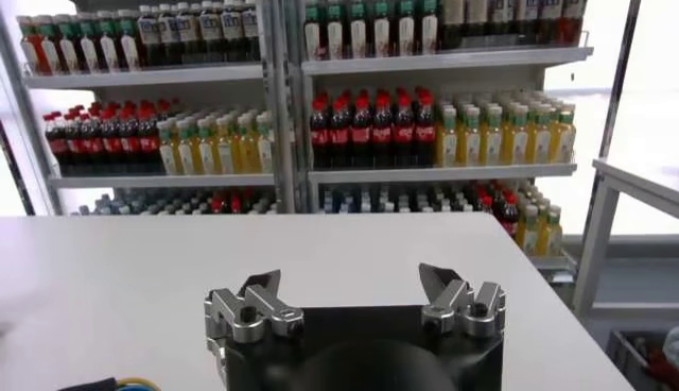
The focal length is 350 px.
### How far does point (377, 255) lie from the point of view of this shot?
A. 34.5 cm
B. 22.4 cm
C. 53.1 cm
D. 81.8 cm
C

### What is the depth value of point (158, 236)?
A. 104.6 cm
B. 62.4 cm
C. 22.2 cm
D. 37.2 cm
B

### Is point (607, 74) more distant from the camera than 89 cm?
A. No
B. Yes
B

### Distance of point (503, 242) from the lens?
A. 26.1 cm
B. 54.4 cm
B

